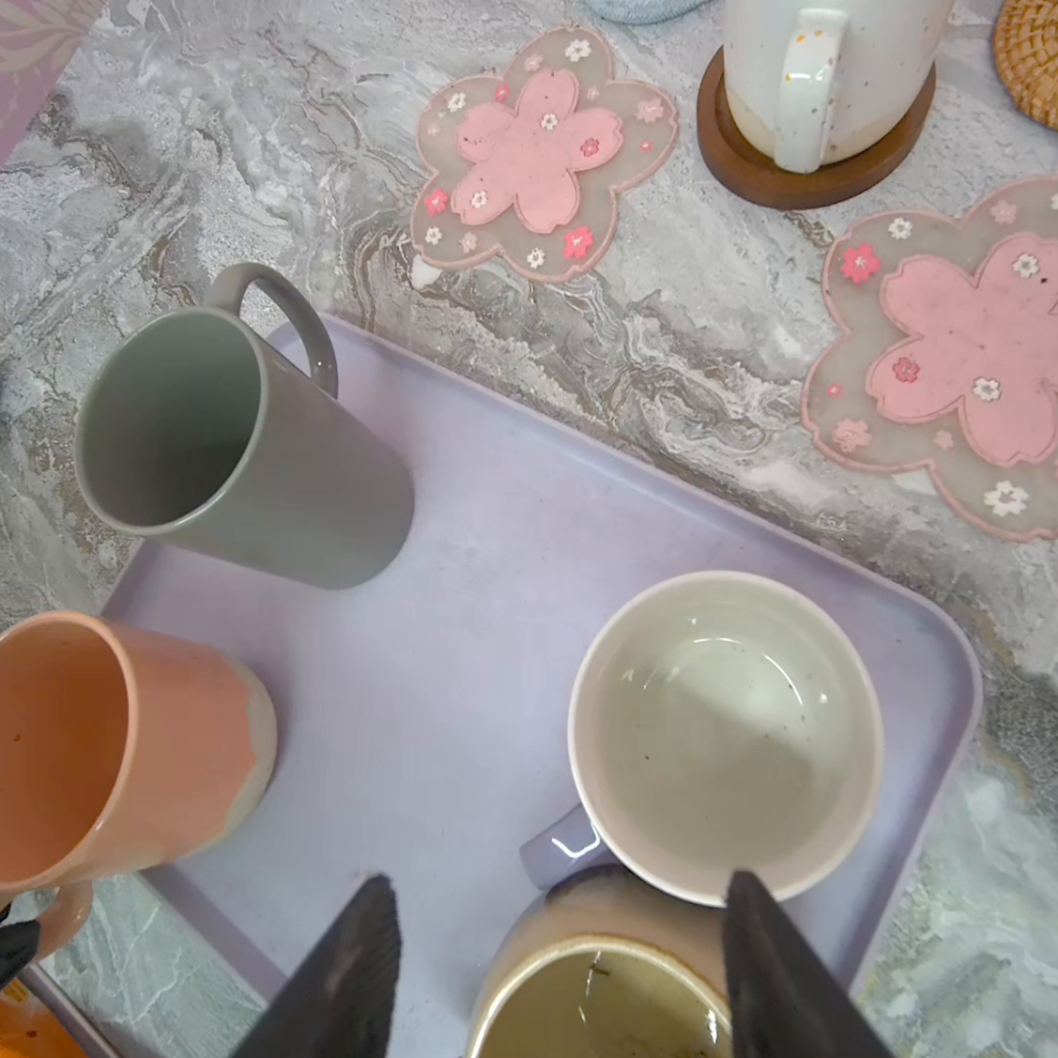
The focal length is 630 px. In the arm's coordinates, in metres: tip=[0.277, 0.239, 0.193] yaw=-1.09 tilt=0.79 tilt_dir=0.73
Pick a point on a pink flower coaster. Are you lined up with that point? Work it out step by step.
Pink flower coaster: at (1010, 358)
Spot straight below the gripper: (628, 835)
Gap right in the picture ~ 0.157 m
Gap up in the picture ~ 0.170 m
Picture right, in the arm's axes = (cos(yaw), sin(yaw)) = (cos(-1.09), sin(-1.09)) = (0.462, -0.887)
Picture up, in the arm's axes = (-sin(yaw), cos(yaw)) = (0.887, 0.462)
Move = gap right * picture right + gap up * picture up = 0.157 * (0.462, -0.887) + 0.170 * (0.887, 0.462) = (0.223, -0.061) m
Goal = tip + move = (0.277, 0.239) + (0.223, -0.061) = (0.500, 0.178) m
Distance to move = sqrt(0.223**2 + (-0.061)**2) = 0.231 m
Lined up (within 0.02 m)? 0.231 >= 0.02, so no
